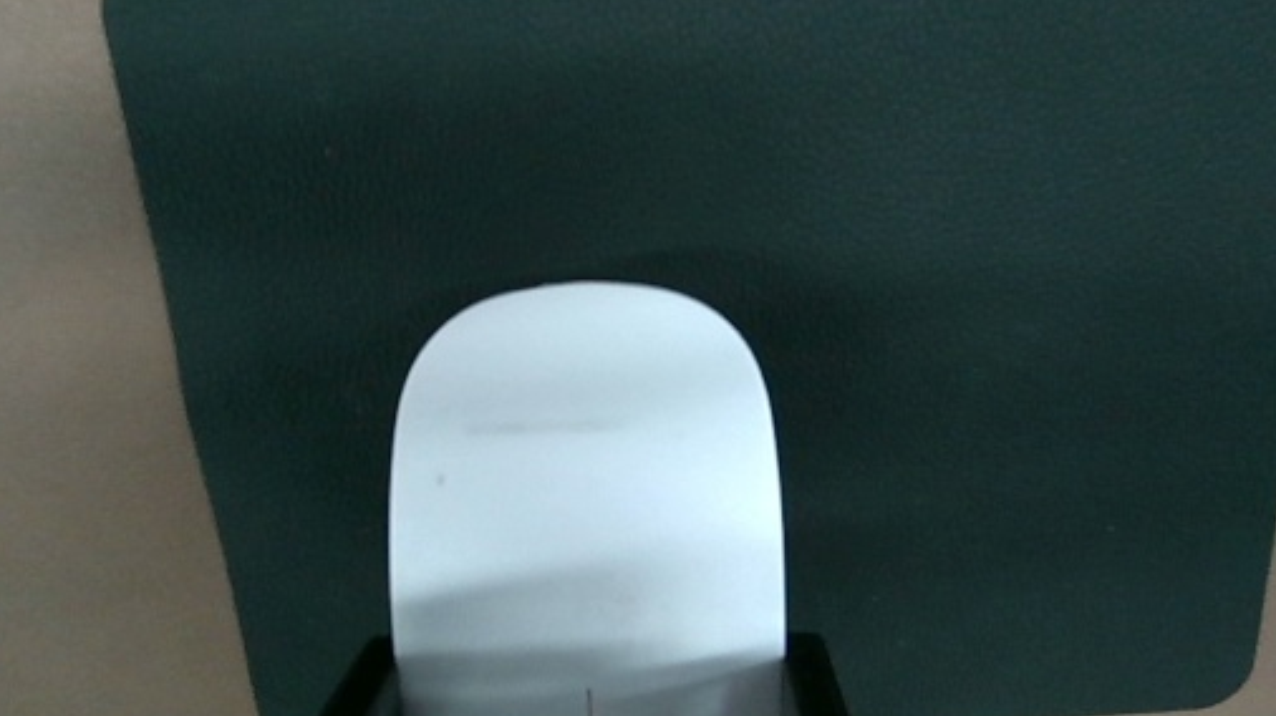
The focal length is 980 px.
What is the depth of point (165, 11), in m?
0.157
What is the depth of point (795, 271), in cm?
17.4
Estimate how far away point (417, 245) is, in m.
0.170
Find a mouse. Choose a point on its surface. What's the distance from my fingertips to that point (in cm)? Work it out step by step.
Where the fingertips would meet: pixel (597, 680), depth ≈ 16.4 cm
Mouse: pixel (586, 533), depth ≈ 14.4 cm
Forward = object depth - fingertip depth = 14.4 - 16.4 = -2.0 cm
Right of the fingertips ≈ 0.0 cm
Down from the fingertips ≈ -2.9 cm
Straight-line distance = sqrt(forward^2 + right^2 + down^2) = sqrt((-2.0)^2 + 0.0^2 + (-2.9)^2) = 3.5 cm
